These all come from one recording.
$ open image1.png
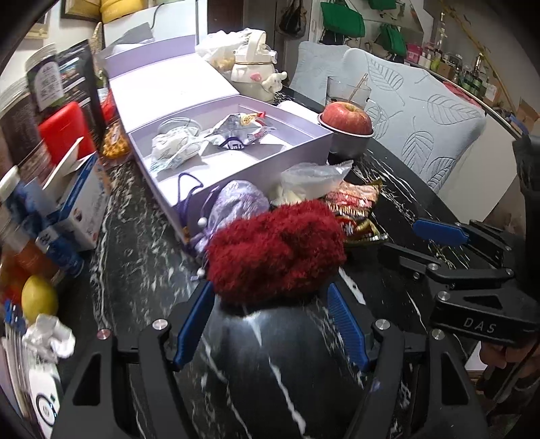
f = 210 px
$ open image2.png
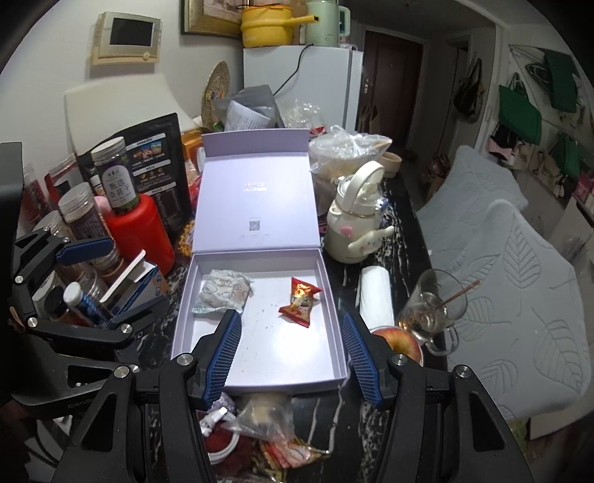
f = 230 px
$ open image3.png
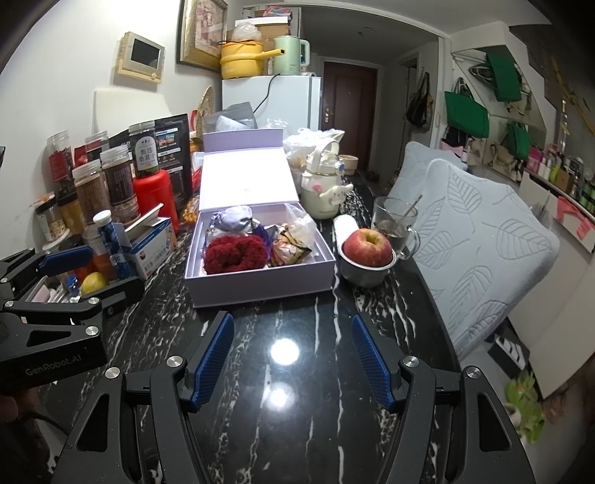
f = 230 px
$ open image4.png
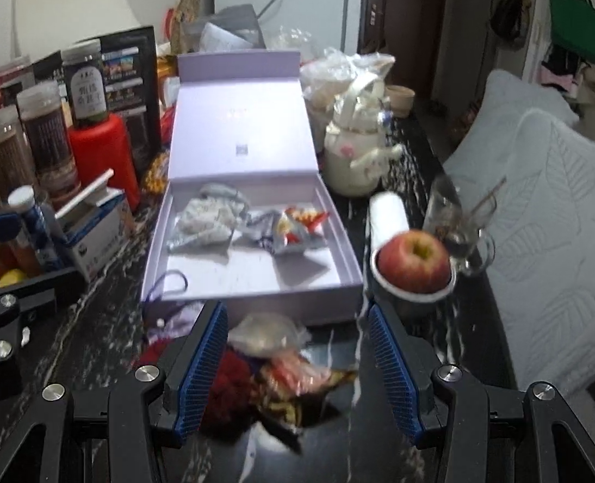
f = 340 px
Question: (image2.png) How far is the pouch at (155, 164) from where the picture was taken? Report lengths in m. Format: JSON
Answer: {"result_m": 0.356}

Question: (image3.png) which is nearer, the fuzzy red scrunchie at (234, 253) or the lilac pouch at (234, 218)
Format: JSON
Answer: {"result": "fuzzy red scrunchie"}

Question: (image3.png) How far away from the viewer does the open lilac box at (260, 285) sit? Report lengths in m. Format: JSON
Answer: {"result_m": 0.324}

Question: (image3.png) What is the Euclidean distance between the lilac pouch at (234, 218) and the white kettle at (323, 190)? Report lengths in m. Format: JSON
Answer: {"result_m": 0.215}

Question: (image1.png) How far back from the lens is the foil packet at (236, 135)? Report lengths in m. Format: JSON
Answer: {"result_m": 0.286}

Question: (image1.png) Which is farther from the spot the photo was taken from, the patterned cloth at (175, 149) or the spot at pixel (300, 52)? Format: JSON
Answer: {"result": "spot at pixel (300, 52)"}

